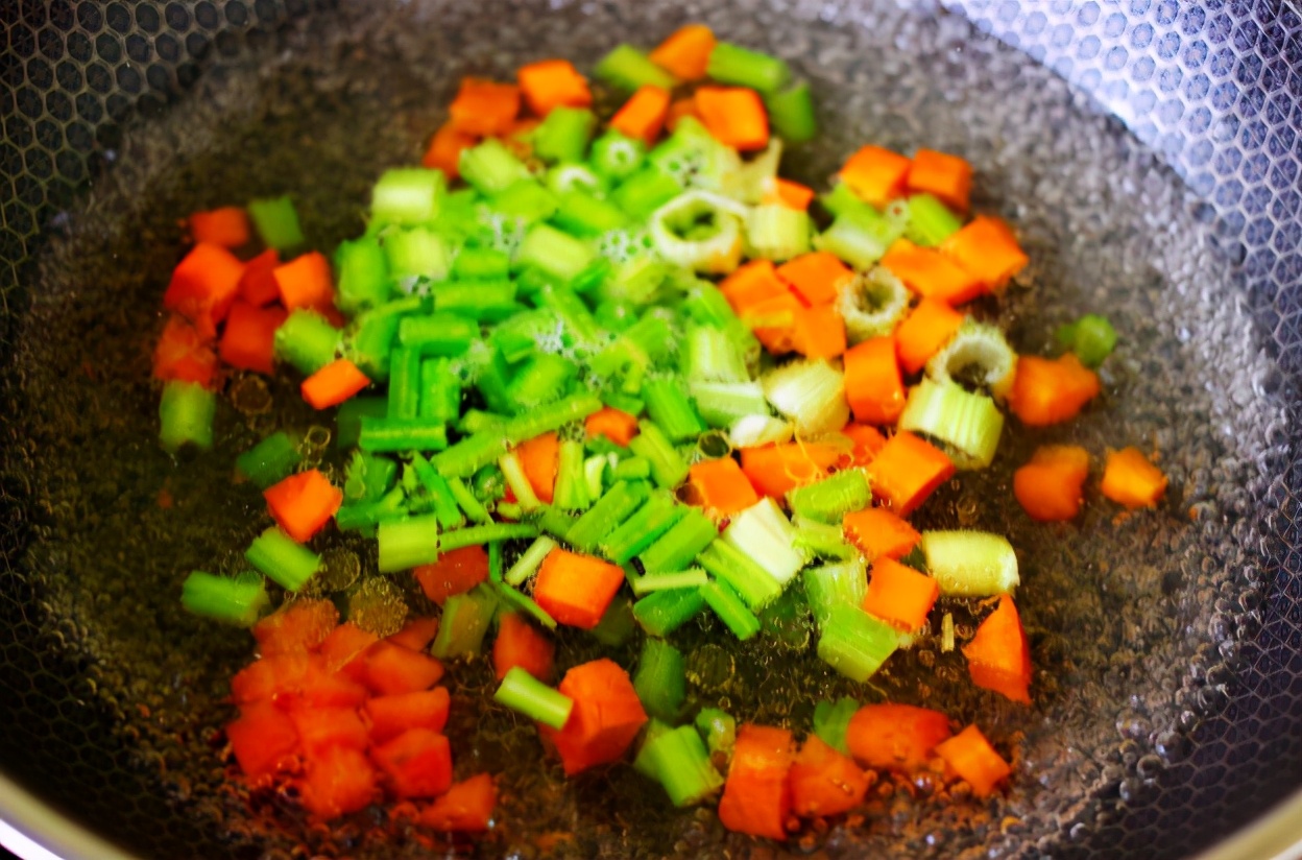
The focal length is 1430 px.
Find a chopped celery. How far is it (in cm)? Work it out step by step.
Position in the image: (970, 563)
Opposite edges: (919, 545), (1019, 577)
Apparent size = √((1019 - 919)² + (577 - 545)²) = 105 px
Physical size ≈ 1.8 cm
Distance = focal length × physical size / apparent size = 1430 × 1.8 / 105 = 24.5 cm
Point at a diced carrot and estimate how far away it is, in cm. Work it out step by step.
Position in the image: (757, 782)
Opposite edges: (752, 835), (765, 726)
Apparent size = √((765 - 752)² + (835 - 726)²) = 110 px
Physical size ≈ 1.7 cm
Distance = focal length × physical size / apparent size = 1430 × 1.7 / 110 = 22.1 cm
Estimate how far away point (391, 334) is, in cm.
25.9
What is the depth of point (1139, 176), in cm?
28.5
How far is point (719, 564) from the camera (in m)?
0.238
